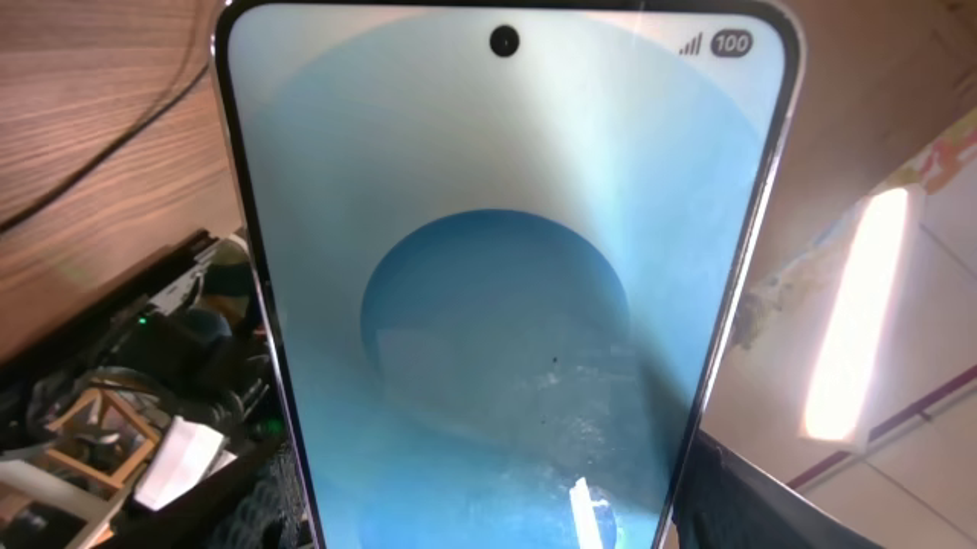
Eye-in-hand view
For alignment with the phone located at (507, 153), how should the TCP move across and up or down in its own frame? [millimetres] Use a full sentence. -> Getting the TCP in line with the phone located at (507, 153) takes 3 mm to the right and 58 mm up.
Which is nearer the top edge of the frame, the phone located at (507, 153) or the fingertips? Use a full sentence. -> The phone located at (507, 153) is closer to the top edge than the fingertips.
